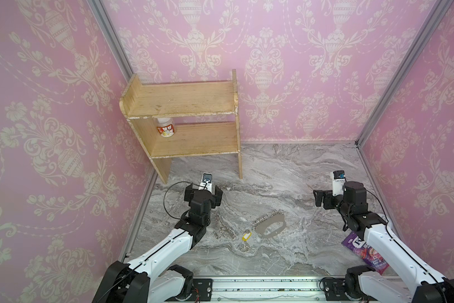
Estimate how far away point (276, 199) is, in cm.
99.2
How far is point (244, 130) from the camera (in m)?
1.21
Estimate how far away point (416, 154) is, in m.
0.86
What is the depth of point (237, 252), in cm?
83.6
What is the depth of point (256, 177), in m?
1.07
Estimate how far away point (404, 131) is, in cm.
92.7
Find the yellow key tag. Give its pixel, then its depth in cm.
(245, 237), 87.3 cm
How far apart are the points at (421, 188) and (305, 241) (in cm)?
51.4
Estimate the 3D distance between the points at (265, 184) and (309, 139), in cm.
43.9
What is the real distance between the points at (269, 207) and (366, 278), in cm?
45.5
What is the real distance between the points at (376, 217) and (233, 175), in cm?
66.6
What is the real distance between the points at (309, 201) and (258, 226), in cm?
27.7
